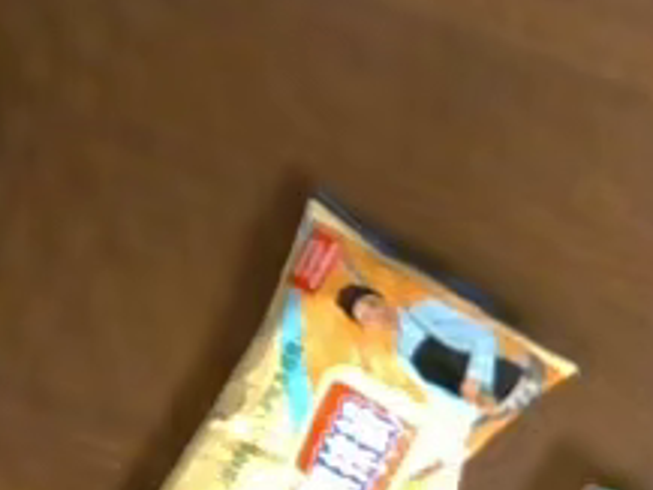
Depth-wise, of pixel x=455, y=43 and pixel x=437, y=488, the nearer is pixel x=437, y=488.
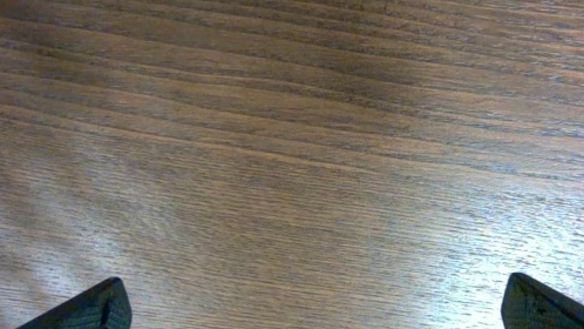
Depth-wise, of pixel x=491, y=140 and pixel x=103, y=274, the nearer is pixel x=491, y=140.
